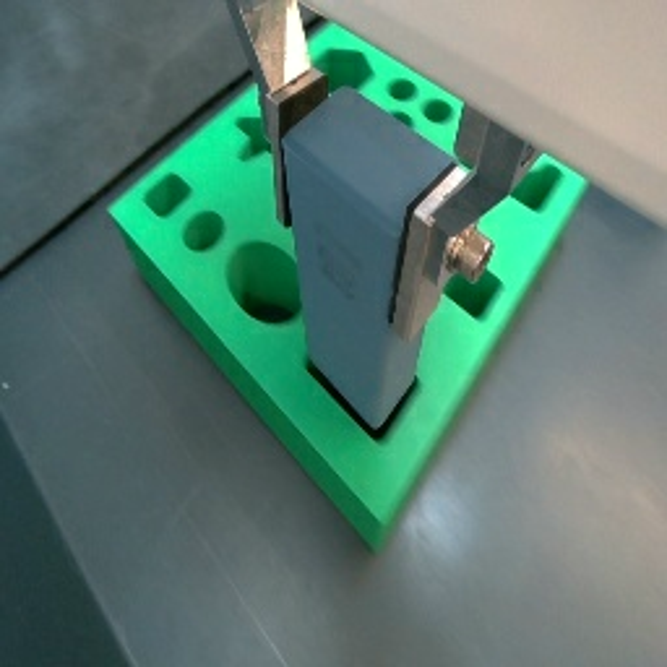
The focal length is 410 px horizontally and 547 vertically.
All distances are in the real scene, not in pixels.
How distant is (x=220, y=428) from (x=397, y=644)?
13.4 centimetres

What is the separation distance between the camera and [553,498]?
22.6cm

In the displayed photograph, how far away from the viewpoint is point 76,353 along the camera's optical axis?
11.07 inches

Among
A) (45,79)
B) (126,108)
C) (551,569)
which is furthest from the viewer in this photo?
(126,108)

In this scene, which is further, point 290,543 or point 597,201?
point 597,201

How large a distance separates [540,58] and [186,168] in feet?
0.858

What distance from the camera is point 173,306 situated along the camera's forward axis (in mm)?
274

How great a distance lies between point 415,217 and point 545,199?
218mm

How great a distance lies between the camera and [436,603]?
0.679 feet

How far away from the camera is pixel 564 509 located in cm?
22.3

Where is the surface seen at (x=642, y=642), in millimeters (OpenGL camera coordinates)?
(153, -111, -196)

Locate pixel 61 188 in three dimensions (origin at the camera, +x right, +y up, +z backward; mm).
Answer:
(-213, 89, -325)

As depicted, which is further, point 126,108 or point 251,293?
point 126,108

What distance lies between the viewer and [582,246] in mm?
299

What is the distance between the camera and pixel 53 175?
0.321 m

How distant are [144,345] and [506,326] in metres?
0.246

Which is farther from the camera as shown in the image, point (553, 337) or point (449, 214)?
point (553, 337)

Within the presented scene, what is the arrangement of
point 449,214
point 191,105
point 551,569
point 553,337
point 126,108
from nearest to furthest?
point 449,214 → point 551,569 → point 553,337 → point 126,108 → point 191,105

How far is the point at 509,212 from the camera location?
250mm

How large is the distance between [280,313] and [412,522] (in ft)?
0.439

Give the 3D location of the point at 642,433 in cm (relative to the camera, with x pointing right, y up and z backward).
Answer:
(18.7, -4.3, -23.8)

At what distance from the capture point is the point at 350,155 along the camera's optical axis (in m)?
0.127

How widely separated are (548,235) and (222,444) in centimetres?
21.7
